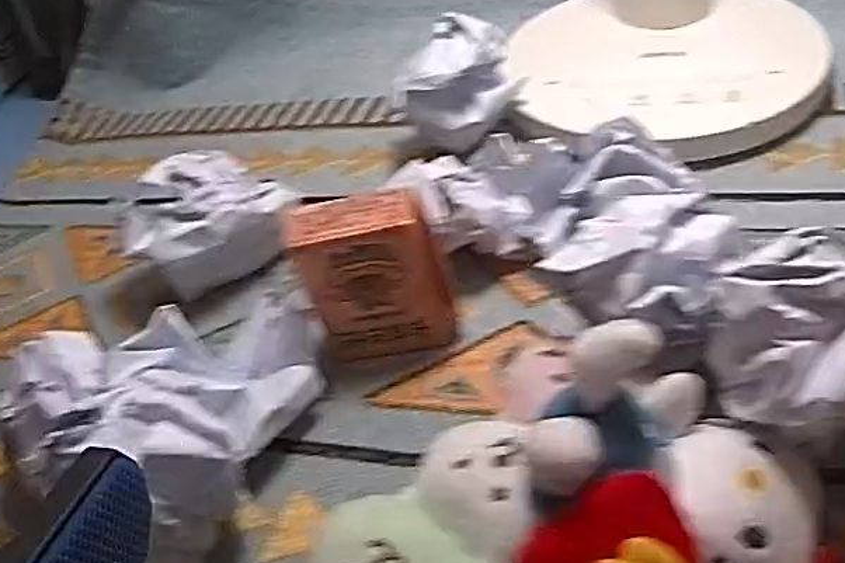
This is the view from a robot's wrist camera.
Operator: Which way, right or left, is the correct direction to pan the camera to centre the white desk lamp?
Robot: right
Operator: In a left-to-right mirrored copy of this picture, which half holds the white desk lamp: right or left?
Robot: left
